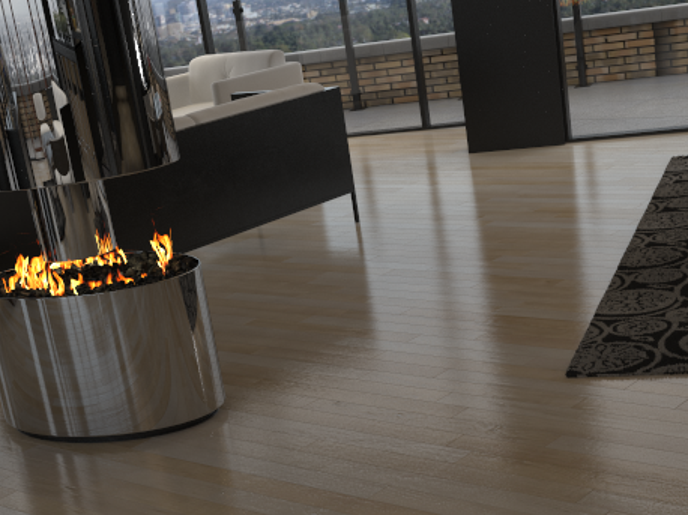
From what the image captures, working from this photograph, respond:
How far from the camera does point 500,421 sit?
4.15m

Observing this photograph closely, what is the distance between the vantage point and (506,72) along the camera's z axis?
887 cm

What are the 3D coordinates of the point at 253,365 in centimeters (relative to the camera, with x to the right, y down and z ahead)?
(-35, 42, 512)

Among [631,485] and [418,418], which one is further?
[418,418]

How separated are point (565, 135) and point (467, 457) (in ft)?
17.4

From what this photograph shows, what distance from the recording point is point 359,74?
34.7 feet

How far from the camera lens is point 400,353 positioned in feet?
16.4

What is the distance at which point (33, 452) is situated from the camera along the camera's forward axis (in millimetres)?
4511

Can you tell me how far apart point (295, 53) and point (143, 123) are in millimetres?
6538

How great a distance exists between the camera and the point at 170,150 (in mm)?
4384

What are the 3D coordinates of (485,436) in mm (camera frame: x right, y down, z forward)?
(437, 549, 4045)

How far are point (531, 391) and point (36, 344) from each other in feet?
5.46

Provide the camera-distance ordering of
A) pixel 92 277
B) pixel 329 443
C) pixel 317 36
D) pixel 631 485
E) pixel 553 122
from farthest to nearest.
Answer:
pixel 317 36 → pixel 553 122 → pixel 92 277 → pixel 329 443 → pixel 631 485

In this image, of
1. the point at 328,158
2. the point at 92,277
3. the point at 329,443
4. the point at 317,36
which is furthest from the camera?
the point at 317,36

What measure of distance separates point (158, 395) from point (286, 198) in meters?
2.71

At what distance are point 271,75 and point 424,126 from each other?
1805 mm

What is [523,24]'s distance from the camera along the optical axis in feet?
28.7

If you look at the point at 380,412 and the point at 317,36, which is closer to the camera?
the point at 380,412

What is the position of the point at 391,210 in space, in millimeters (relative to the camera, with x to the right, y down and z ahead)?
(269, -259, 7620)

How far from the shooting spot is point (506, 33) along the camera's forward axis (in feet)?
28.9

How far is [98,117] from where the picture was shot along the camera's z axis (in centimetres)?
422

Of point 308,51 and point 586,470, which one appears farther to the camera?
point 308,51

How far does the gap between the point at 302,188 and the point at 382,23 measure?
12.0 feet
